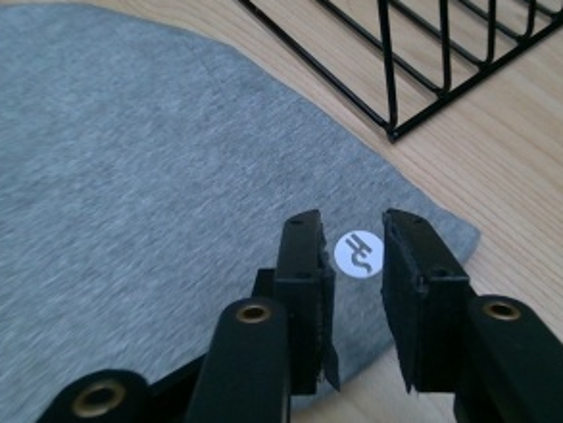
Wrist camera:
**Check whether the spot at pixel x=193, y=12 lies at a greater depth than the spot at pixel x=193, y=152. Return a boolean.**
true

**Camera-to-spot at pixel x=514, y=227 range? Reply in plain English.**
Roughly 153 mm.

**Distance, the spot at pixel x=514, y=227 to the spot at pixel x=354, y=129? Reply in plain English.**
Straight line: 75 mm.

**Is it the case that the spot at pixel x=214, y=237 lies farther from the camera than the spot at pixel x=354, y=129? Return a boolean.**
false

**Please tell me the depth of the spot at pixel x=465, y=154 as seen from the camera. Reply in plain English.**
Roughly 169 mm.

